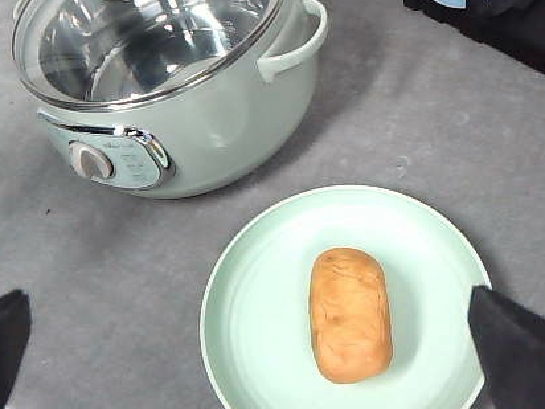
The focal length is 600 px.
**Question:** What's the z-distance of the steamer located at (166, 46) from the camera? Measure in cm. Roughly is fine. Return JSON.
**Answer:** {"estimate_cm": 58}

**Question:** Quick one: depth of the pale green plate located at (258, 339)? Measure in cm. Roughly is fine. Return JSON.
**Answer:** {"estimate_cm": 44}

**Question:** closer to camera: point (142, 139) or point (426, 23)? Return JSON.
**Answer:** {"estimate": "point (142, 139)"}

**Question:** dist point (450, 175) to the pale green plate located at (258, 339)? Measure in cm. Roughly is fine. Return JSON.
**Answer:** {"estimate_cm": 20}

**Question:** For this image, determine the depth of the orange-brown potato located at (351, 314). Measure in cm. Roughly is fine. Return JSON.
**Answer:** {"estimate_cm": 38}

